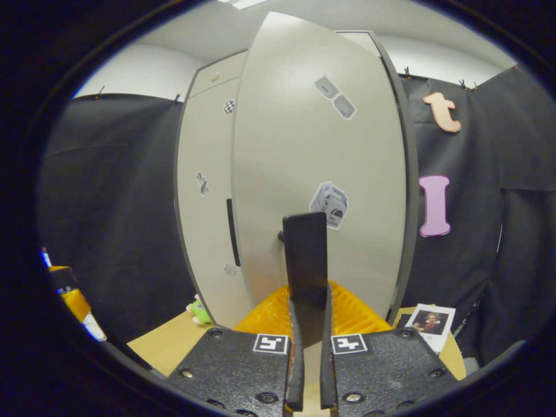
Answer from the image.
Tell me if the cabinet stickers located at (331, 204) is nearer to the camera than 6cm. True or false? false
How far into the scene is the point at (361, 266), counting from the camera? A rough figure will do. The camera sees the point at (361, 266) at a depth of 14cm.
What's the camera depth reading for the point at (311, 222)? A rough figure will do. The estimated depth of the point at (311, 222) from the camera is 11cm.
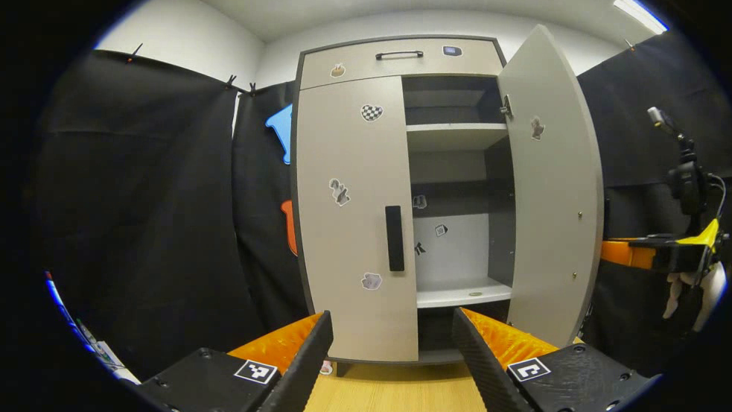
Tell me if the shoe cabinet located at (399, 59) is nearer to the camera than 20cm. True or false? false
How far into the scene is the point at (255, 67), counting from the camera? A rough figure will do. The camera sees the point at (255, 67) at a depth of 131cm.
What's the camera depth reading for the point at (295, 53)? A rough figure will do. The estimated depth of the point at (295, 53) from the camera is 128cm.
